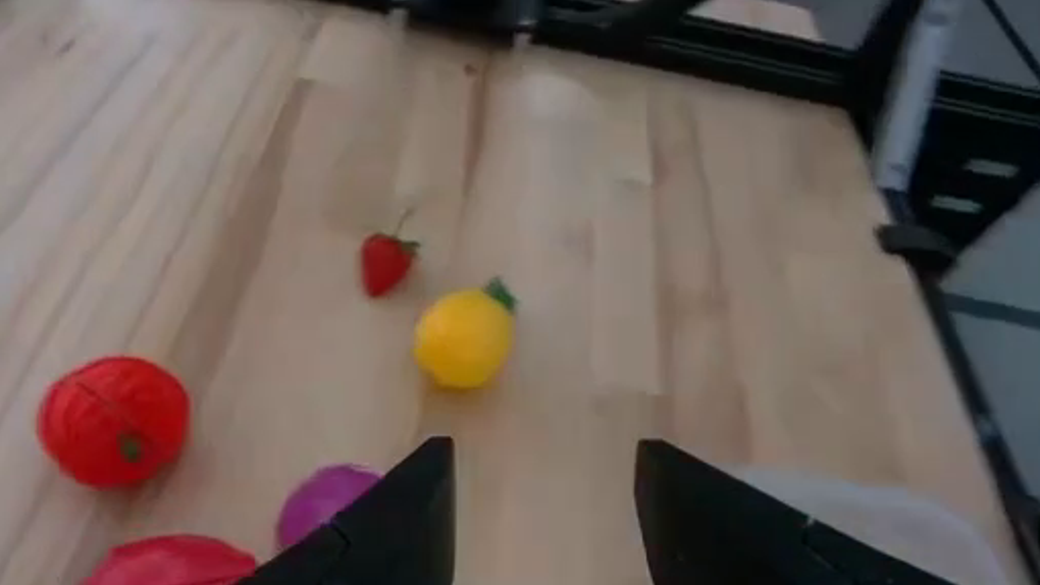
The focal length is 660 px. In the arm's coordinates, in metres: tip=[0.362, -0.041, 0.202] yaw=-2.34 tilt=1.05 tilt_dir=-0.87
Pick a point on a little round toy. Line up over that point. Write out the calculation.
Little round toy: pixel (113, 408)
Going straight down, the gripper lands: below the picture
Gap right in the picture ≈ -0.142 m
Gap up in the picture ≈ 0.103 m
Picture right, in the arm's axes = (cos(yaw), sin(yaw)) = (cos(-2.34), sin(-2.34)) = (-0.696, -0.718)
Picture up, in the arm's axes = (-sin(yaw), cos(yaw)) = (0.718, -0.696)
Move = gap right × picture right + gap up × picture up = -0.142 × (-0.696, -0.718) + 0.103 × (0.718, -0.696) = (0.173, 0.030) m
New position = tip + move = (0.362, -0.041) + (0.173, 0.030) = (0.535, -0.011) m
Length of the move = √(0.173² + 0.030²) = 0.176 m
Lined up already (within 0.02 m)? 0.176 ≥ 0.02, so no
